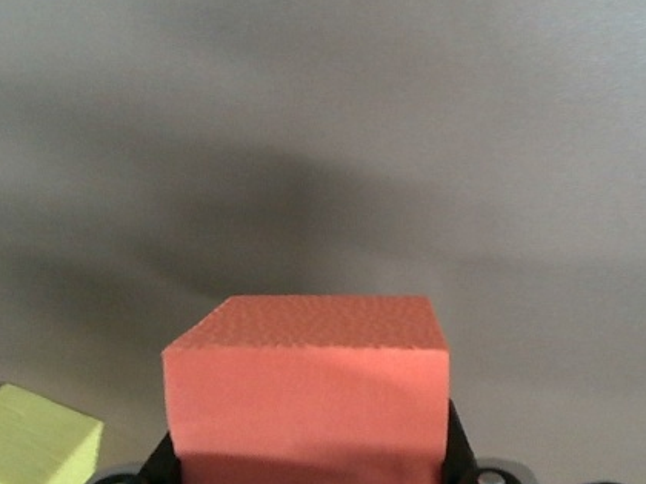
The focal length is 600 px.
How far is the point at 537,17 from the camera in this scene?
223 mm

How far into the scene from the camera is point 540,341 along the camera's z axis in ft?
0.91

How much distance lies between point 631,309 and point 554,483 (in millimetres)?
106

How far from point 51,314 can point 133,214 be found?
0.09 metres

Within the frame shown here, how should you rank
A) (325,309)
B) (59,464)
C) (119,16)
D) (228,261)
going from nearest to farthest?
(325,309), (119,16), (228,261), (59,464)

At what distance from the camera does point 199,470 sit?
0.13m

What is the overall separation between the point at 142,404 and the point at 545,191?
252 mm

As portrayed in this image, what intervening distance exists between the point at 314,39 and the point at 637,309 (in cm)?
18.6

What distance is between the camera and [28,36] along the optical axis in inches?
11.10

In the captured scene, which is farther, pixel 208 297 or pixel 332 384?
pixel 208 297

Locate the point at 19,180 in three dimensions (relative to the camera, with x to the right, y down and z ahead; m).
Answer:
(-0.157, -0.032, 0.315)

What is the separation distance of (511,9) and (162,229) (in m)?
0.19

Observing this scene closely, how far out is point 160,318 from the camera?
0.33 metres

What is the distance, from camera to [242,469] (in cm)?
12.6

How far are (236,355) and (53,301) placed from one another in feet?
0.83

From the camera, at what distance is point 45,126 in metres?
0.30

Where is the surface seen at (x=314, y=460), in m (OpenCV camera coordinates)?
(-0.002, 0.044, 0.124)

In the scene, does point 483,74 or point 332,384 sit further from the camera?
point 483,74

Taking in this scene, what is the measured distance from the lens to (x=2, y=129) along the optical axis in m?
0.31

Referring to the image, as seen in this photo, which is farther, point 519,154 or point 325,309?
point 519,154

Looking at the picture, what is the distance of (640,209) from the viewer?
242 millimetres

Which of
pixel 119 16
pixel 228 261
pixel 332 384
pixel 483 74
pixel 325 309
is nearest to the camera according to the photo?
pixel 332 384

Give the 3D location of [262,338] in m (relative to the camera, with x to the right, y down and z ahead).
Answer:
(-0.013, 0.021, 0.130)
